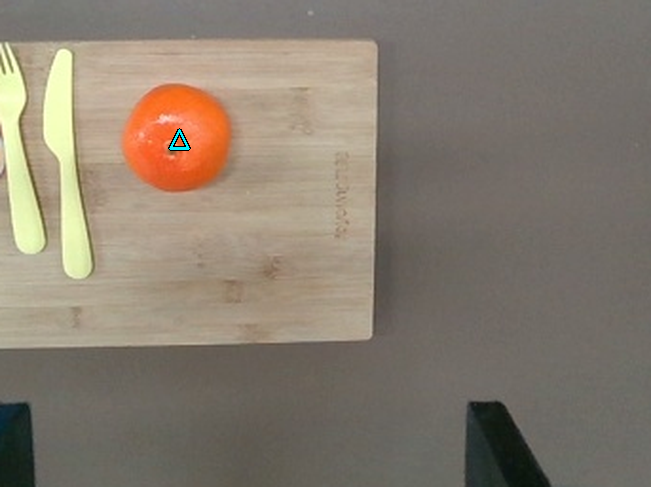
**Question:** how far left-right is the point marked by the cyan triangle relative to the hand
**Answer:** 3 in to the left.

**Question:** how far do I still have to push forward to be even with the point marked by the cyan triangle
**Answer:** ~13 in.

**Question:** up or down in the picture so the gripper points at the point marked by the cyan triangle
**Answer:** Up.

